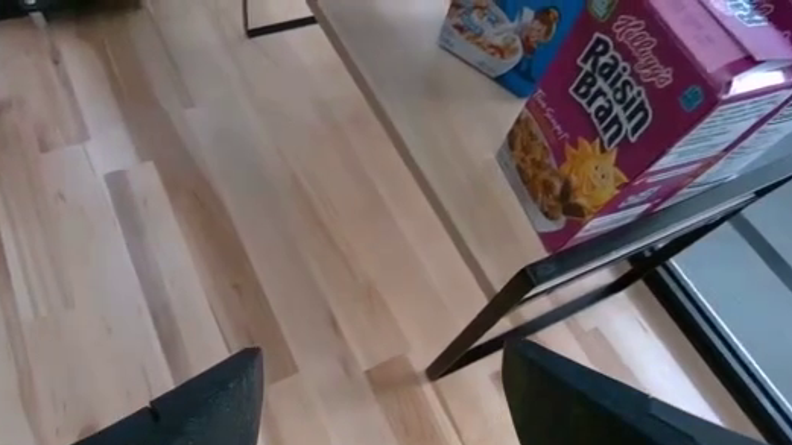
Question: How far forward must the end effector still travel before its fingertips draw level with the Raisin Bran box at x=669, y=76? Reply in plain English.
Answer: Around 9 cm forward.

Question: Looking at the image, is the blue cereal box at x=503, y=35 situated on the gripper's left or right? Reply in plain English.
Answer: right

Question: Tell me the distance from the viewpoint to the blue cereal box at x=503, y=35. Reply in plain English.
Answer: I'd estimate 30 cm.

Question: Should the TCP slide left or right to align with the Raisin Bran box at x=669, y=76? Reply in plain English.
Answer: Right, no doubt.

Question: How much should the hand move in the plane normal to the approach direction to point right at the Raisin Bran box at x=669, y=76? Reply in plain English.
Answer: You'd move 11 cm right and 6 cm up.

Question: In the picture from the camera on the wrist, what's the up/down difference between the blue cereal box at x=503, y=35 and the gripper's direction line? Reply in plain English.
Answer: Nudge it 9 cm up.

